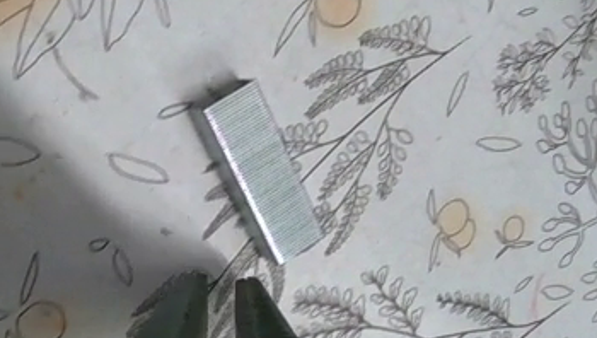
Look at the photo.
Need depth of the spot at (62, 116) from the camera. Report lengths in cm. approx. 13.2 centimeters
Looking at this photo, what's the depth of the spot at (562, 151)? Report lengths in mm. approx. 197 millimeters
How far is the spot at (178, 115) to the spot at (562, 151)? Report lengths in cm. approx. 10.6 centimeters
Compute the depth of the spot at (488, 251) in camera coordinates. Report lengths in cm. approx. 18.9 centimeters
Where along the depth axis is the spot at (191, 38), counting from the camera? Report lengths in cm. approx. 14.3 centimeters
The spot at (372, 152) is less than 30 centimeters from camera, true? yep
